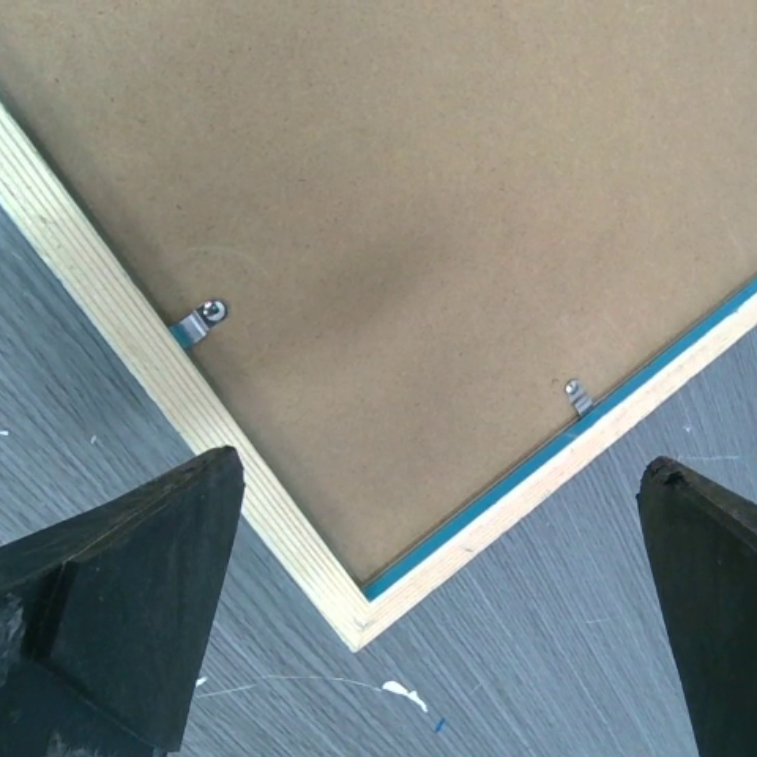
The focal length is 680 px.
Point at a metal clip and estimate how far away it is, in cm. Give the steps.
Location: (205, 316)
Opposite edges: (177, 339), (224, 305)
Apparent size = sqrt((224 - 177)^2 + (339 - 305)^2) = 58 px
True size ≈ 1.7 cm
Depth = focal length * true size / apparent size = 680 * 1.7 / 58 = 19.9 cm
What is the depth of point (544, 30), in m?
0.23
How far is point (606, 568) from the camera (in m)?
0.33
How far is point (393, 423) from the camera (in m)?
0.24
